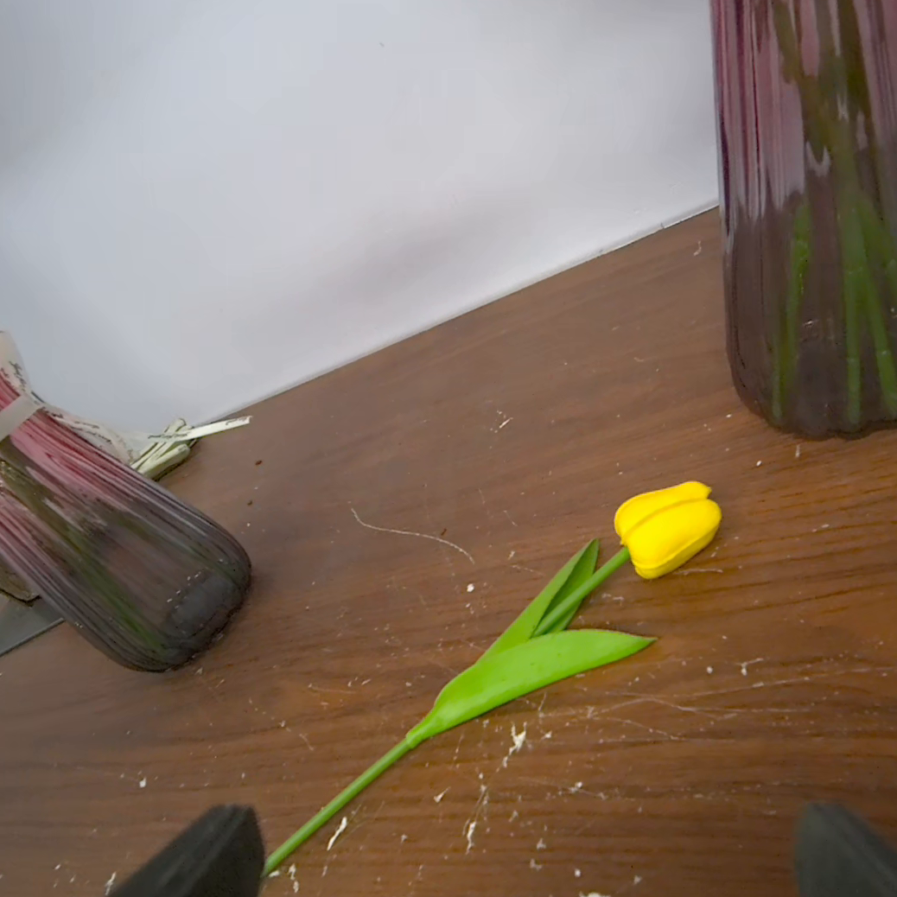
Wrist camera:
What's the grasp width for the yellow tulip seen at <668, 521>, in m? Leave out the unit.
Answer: 0.042
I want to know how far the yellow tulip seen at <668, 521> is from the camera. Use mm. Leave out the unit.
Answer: 253
